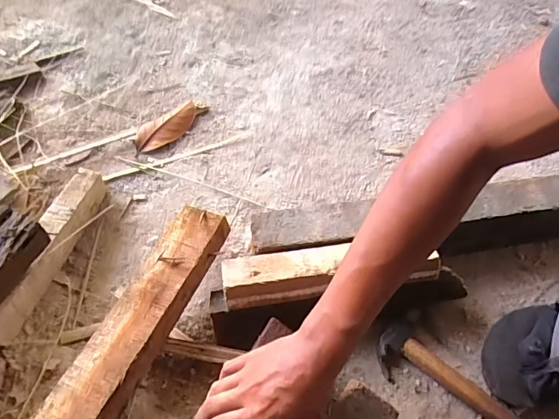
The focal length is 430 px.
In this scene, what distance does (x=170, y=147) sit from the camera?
75.9 cm

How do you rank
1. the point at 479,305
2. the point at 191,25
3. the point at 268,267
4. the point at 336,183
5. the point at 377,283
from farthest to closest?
the point at 191,25 > the point at 336,183 > the point at 479,305 > the point at 268,267 > the point at 377,283

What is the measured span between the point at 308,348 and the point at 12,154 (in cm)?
59.0

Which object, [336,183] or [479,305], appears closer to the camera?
[479,305]

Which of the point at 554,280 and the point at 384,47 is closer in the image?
the point at 554,280

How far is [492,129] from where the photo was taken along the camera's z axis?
1.075 feet

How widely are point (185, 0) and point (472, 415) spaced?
3.245ft

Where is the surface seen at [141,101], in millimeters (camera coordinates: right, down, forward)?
(-260, -205, 827)

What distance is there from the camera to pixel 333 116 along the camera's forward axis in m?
0.805

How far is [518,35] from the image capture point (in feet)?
3.055

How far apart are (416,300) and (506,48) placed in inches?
25.78

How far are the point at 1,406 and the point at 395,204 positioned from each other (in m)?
0.485

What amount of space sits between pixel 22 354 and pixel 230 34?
2.301ft

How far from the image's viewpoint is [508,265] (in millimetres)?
630

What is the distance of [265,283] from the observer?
0.517 m

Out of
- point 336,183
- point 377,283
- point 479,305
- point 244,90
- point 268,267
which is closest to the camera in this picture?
point 377,283

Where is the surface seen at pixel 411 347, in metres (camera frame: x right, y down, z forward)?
(0.167, 0.173, 0.543)

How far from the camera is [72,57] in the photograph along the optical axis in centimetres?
88.8

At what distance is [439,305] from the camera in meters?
0.585

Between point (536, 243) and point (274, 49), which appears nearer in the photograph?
point (536, 243)

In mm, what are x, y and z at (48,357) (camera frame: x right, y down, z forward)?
(-275, 177, 532)

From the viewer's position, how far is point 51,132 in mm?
763

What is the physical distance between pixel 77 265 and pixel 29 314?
0.094 m
